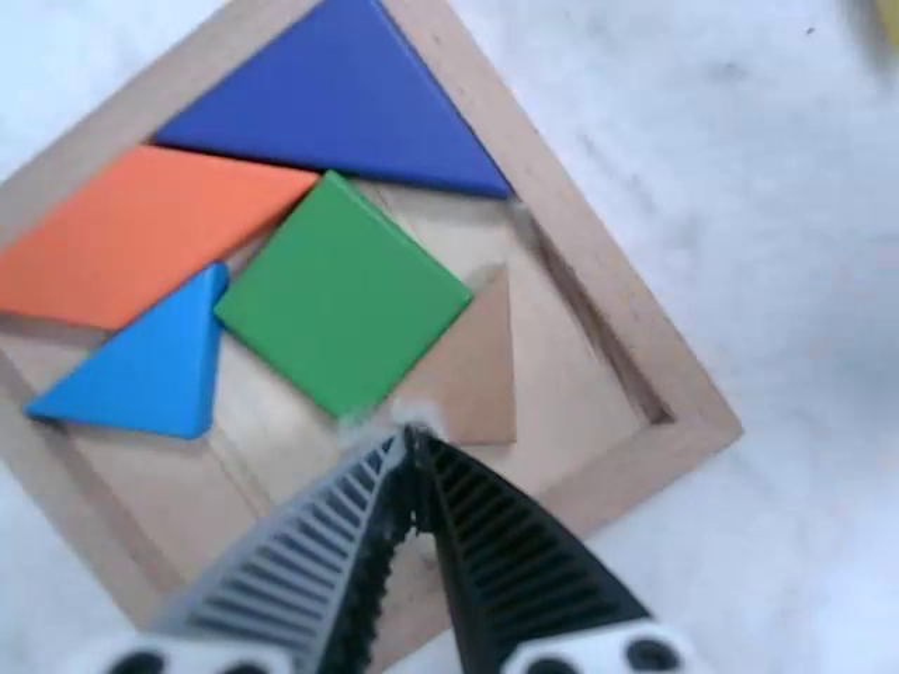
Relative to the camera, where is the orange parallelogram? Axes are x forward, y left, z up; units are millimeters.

[117, 58, 20]

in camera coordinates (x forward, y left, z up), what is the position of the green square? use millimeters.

[117, 20, 5]

